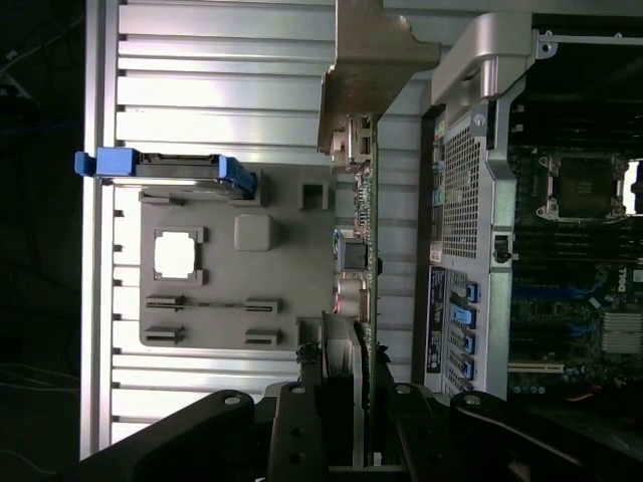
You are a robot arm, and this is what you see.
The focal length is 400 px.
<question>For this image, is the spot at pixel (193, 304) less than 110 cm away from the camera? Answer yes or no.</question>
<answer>Yes.</answer>
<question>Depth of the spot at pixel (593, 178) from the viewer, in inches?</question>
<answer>17 in.</answer>
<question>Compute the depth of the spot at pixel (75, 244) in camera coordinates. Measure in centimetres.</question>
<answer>128 cm.</answer>
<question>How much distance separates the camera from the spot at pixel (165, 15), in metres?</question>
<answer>0.45 m.</answer>
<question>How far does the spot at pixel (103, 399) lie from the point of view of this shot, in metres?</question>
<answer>0.46 m.</answer>
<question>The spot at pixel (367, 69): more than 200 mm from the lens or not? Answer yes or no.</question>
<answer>No.</answer>
